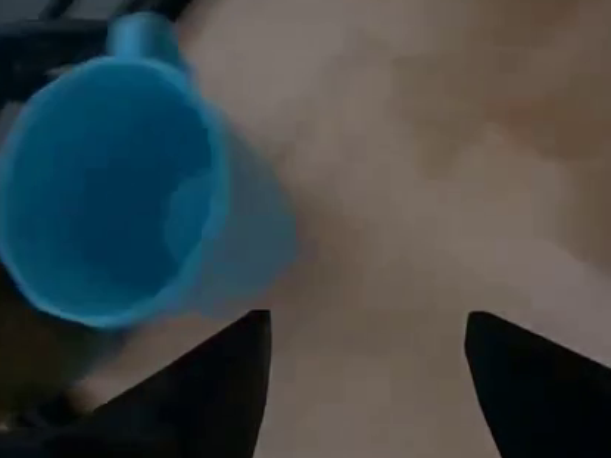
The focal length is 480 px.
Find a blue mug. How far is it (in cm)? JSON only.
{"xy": [145, 217], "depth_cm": 22.9}
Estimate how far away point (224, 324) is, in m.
0.246
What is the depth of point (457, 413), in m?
0.211
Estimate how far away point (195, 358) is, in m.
0.079
